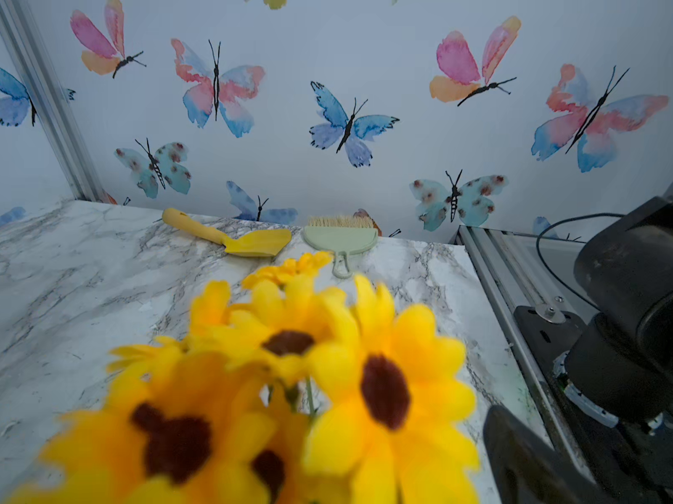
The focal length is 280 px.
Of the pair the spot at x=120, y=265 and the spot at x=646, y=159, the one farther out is the spot at x=646, y=159.
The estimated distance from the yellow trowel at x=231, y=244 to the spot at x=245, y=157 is 19.5 centimetres.
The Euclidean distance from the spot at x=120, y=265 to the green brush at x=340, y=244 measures 29.0 centimetres.
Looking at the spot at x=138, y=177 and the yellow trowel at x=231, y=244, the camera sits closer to the yellow trowel at x=231, y=244.
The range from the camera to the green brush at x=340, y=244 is 42.5 centimetres.
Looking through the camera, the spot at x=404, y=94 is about 43.1 centimetres away.
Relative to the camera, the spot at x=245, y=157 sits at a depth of 51.9 centimetres.
